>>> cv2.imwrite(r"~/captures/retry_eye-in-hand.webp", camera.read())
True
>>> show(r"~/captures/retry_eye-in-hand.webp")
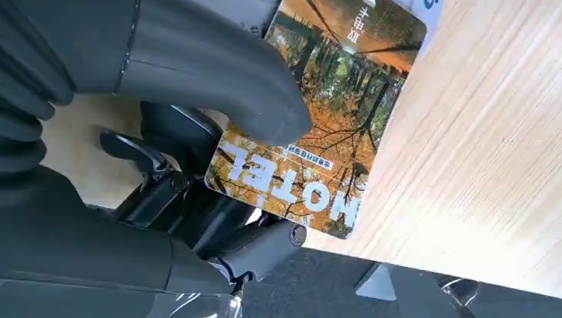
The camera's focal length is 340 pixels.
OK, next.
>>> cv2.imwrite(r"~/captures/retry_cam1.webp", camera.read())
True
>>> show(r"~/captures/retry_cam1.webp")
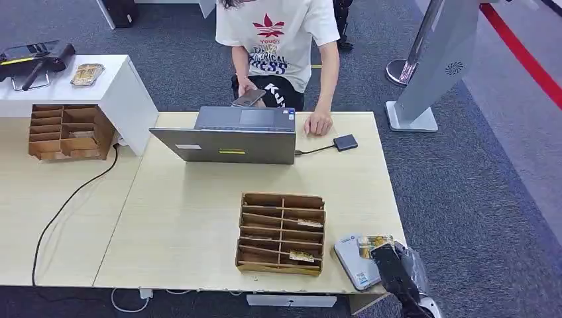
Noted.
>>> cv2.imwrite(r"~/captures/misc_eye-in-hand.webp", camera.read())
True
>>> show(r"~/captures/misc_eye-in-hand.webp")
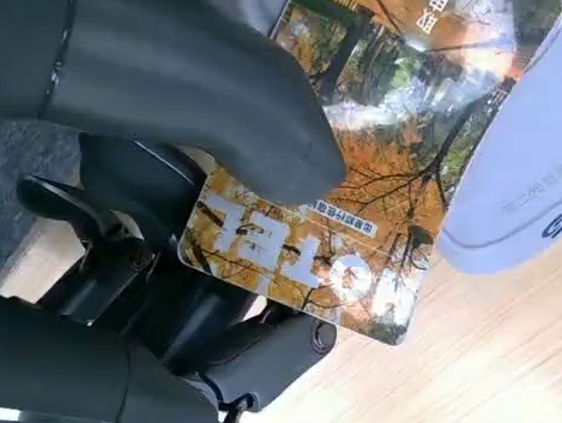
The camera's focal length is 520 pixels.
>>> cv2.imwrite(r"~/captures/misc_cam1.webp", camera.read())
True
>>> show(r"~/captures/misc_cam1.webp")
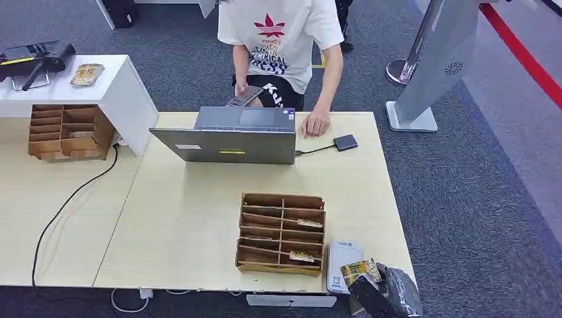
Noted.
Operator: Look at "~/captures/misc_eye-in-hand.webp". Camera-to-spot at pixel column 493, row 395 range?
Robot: 9.4 inches
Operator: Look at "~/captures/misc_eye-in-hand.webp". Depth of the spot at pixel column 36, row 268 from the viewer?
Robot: 7.0 inches
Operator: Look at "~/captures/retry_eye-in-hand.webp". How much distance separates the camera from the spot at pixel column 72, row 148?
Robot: 6.0 inches
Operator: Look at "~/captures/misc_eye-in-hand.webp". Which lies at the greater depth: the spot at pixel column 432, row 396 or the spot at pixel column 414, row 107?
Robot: the spot at pixel column 432, row 396
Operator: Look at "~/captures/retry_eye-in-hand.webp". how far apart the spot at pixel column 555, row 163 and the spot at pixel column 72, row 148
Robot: 12.7 inches
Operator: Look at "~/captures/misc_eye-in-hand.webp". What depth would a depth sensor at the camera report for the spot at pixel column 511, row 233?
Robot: 6.8 inches
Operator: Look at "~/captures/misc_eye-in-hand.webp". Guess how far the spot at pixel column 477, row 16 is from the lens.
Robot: 4.7 inches
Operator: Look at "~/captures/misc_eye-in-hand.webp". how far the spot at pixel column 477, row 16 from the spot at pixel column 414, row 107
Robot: 1.0 inches
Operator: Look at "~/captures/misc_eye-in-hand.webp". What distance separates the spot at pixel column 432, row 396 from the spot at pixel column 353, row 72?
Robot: 6.7 inches
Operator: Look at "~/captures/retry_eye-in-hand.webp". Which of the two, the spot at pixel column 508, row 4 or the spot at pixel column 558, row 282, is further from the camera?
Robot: the spot at pixel column 558, row 282
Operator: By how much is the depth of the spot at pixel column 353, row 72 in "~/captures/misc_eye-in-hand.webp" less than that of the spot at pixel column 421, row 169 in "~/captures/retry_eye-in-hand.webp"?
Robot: 3.6 inches
